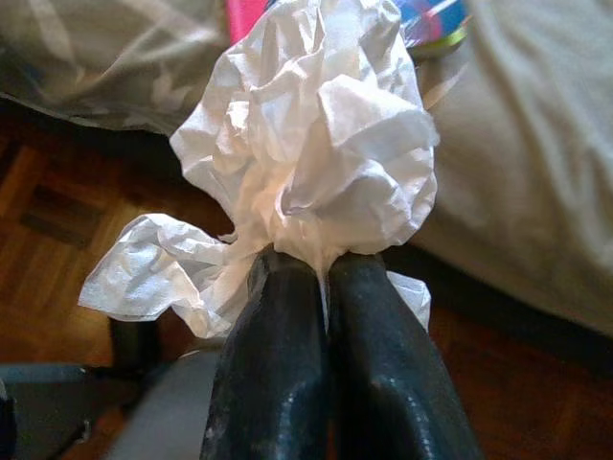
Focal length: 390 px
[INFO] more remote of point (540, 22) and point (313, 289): Point (540, 22).
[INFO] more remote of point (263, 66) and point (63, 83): Point (63, 83).
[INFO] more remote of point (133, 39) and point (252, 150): Point (133, 39).
